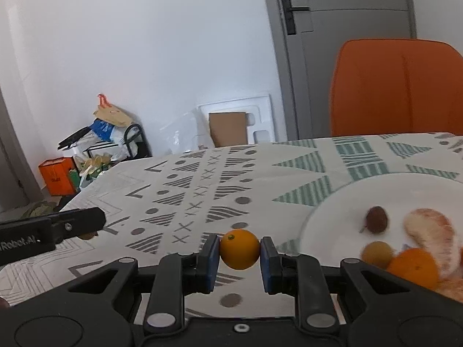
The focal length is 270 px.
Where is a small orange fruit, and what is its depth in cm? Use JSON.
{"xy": [238, 246], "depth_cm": 12.8}
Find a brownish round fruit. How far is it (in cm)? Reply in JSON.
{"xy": [377, 254], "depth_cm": 19.0}
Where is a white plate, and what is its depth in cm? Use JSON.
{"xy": [332, 238], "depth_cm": 22.4}
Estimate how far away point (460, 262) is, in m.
0.16
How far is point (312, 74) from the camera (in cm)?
148.6
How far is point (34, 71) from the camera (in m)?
1.73
